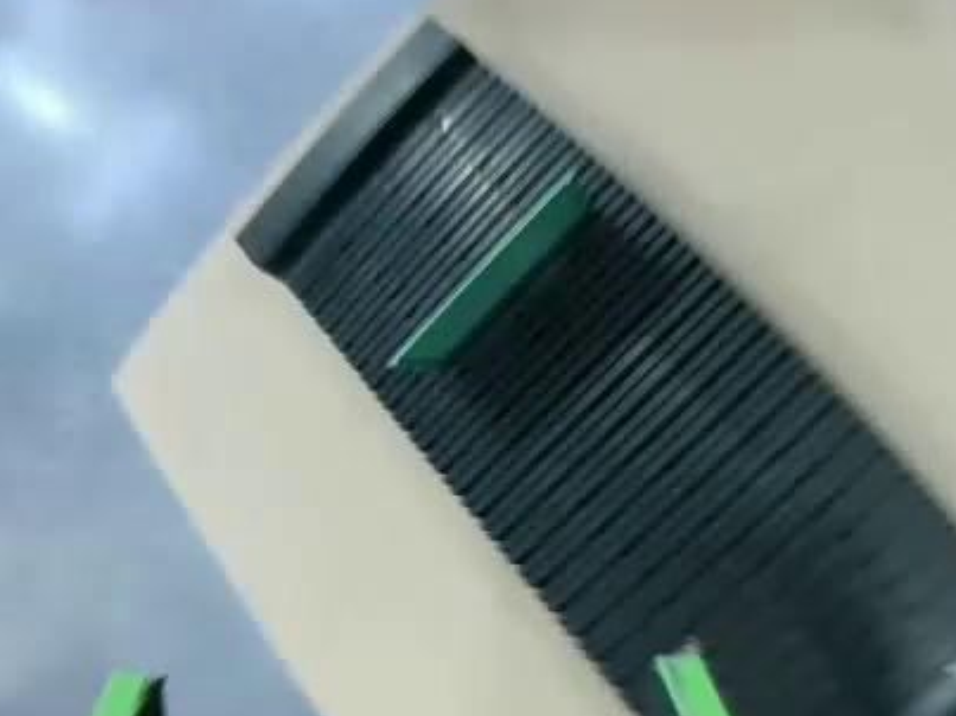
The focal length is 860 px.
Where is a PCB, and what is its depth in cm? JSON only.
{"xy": [492, 278], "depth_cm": 41.7}
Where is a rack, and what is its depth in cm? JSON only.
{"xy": [677, 468], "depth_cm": 39.3}
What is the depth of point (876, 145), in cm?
37.8
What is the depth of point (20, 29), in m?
2.24
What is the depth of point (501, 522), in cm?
43.4
